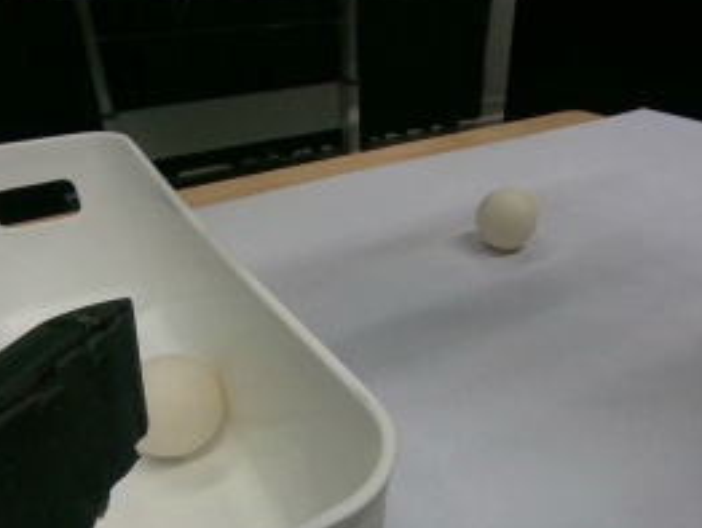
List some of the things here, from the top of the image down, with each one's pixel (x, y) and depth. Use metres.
- white ball: [507, 215]; 0.373 m
- white ball: [186, 403]; 0.235 m

